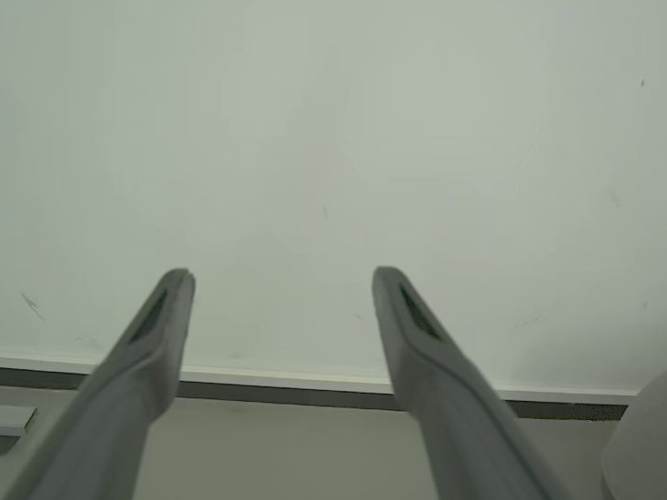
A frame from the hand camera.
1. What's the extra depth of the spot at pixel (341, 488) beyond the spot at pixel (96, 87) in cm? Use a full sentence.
From the camera, the spot at pixel (341, 488) is more distant than the spot at pixel (96, 87) by 15.3 cm.
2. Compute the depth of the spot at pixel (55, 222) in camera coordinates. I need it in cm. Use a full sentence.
The range from the camera to the spot at pixel (55, 222) is 59.8 cm.
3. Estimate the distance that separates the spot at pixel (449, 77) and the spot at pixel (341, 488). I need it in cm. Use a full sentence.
The distance of the spot at pixel (449, 77) from the spot at pixel (341, 488) is about 59.0 cm.
